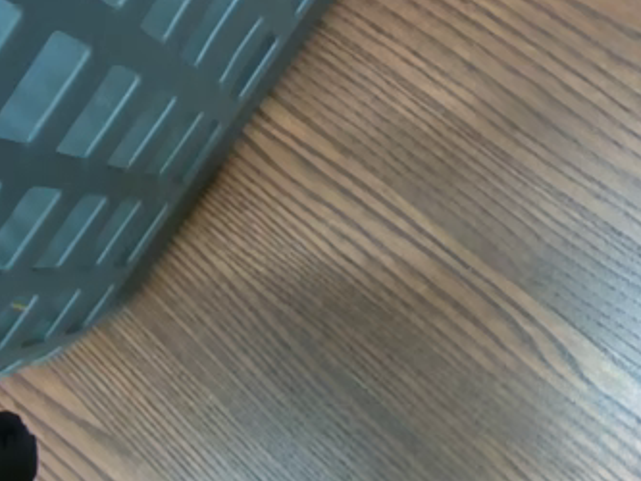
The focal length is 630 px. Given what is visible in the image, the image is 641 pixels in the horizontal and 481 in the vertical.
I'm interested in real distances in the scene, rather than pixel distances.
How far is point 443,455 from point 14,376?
0.650ft

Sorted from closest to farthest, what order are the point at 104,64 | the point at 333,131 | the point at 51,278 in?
the point at 104,64, the point at 51,278, the point at 333,131

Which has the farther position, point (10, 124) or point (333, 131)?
point (333, 131)

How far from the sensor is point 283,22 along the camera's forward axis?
8.67 inches

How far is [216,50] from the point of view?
0.19 meters

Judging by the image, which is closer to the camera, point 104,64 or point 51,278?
point 104,64

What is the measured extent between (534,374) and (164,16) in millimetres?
182

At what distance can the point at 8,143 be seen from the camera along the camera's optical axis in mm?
137

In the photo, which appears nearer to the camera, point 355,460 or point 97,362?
point 355,460

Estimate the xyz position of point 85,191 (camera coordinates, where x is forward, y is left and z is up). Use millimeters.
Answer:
(176, 65, 14)

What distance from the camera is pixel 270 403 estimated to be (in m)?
0.27

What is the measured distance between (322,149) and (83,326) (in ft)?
0.39

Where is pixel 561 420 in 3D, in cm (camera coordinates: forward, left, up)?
(23.6, -9.3, -6.9)

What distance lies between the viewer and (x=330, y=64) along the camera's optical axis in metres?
0.27

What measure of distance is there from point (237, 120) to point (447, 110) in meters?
0.09

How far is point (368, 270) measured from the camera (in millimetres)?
259

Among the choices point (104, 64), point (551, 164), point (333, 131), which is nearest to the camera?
point (104, 64)

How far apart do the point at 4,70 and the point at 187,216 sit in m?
0.16

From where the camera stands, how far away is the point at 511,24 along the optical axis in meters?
0.25

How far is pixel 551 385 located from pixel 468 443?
3.9 centimetres

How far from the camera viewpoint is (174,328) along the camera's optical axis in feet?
0.92

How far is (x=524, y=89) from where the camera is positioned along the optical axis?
9.79 inches

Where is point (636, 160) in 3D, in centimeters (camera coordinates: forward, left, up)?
(23.6, -12.3, 3.1)
